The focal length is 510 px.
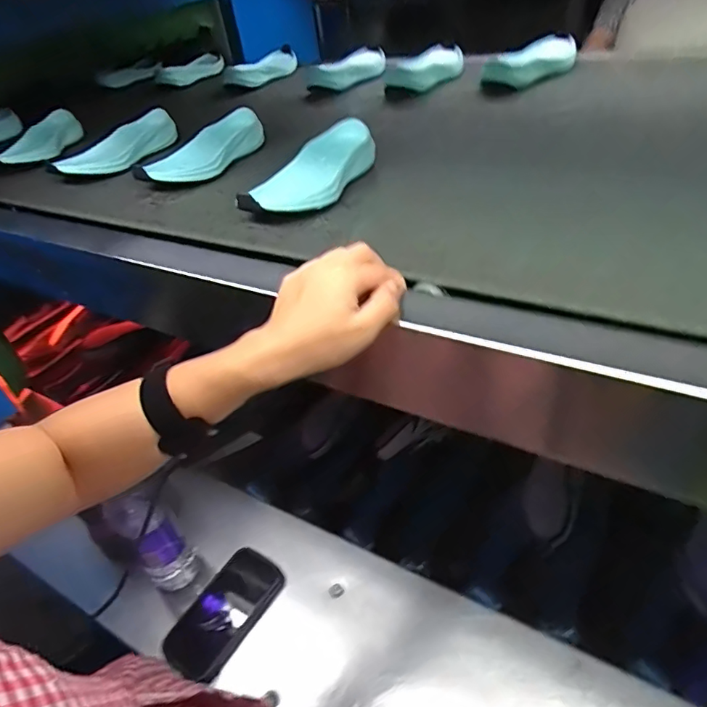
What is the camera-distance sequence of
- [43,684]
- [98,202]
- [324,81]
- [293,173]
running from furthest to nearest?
1. [324,81]
2. [98,202]
3. [293,173]
4. [43,684]

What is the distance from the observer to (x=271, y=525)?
0.74 meters

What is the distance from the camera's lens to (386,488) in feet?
2.64

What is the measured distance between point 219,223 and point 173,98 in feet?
2.13

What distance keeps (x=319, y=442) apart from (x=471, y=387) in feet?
0.91

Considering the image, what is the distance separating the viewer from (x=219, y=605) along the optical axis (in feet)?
2.13

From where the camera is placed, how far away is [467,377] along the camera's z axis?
733 mm

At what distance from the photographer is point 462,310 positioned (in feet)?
1.18

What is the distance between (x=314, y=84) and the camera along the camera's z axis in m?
0.90

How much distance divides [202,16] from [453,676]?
1.25 metres

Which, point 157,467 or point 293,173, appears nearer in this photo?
point 157,467

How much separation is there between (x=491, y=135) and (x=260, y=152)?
0.31 meters

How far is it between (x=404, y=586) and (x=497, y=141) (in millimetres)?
584

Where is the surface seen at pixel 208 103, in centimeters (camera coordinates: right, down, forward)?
(-28.4, -49.0, 100.1)

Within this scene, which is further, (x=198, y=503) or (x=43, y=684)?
(x=198, y=503)

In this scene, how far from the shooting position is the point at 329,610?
637mm

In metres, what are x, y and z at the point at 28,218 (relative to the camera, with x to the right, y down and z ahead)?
(-0.404, -0.168, 0.635)

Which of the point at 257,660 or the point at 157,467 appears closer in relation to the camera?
the point at 157,467

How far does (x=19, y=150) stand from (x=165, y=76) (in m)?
0.48

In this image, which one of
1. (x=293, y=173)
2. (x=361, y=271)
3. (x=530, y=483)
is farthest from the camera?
(x=530, y=483)

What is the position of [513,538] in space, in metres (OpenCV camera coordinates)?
(0.232, 0.268, 0.741)

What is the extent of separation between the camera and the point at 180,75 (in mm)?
1166

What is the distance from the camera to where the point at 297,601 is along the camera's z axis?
647mm
